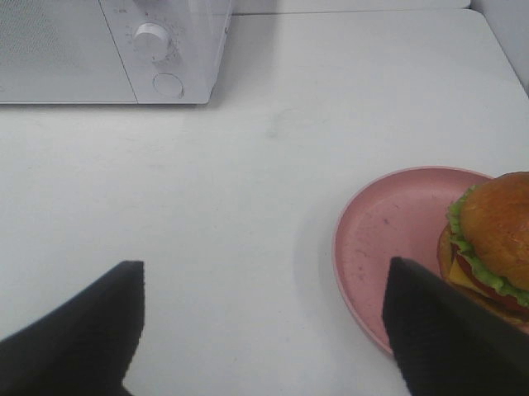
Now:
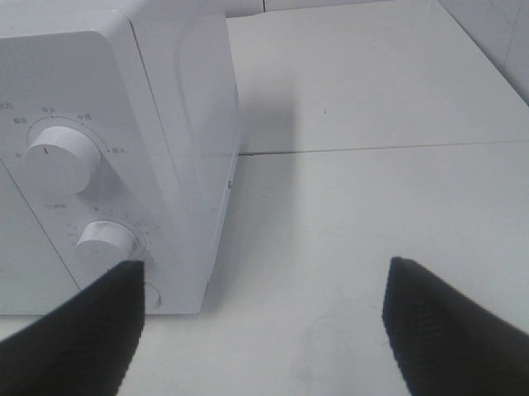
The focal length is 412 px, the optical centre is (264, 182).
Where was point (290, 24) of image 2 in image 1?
out of view
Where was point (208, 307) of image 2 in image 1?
[213, 105]
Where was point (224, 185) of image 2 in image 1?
[222, 28]
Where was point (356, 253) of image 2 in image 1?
[315, 77]
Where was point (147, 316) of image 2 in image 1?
[173, 106]
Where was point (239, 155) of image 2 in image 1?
[233, 14]
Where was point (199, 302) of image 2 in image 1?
[208, 95]
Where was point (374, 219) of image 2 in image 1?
[330, 57]
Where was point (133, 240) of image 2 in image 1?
[168, 39]
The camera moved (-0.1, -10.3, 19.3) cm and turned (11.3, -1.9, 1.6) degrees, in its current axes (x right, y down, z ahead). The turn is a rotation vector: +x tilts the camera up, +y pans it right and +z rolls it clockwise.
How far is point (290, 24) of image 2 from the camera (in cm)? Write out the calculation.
Same point in image 1: out of view, so can't triangulate
Depth by eye ~ 92.9 cm
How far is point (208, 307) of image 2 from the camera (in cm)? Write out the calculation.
Same point in image 1: (213, 105)
Lens distortion: small
Corrected for the turn = (213, 105) rotated by (-11.3, 1.9, -1.6) degrees = (227, 188)
Shift in y = 188 - 307 = -119 px
Pixels from centre = 188 - 182 = 6 px
Depth = (focal length * move down - pixels from centre * move ahead) / shift = (412 * (-10.3) - 6 * 19.3) / (-119) = (-4243.6 - 115.8) / (-119) = -4359.4 / (-119) = 36.6 cm
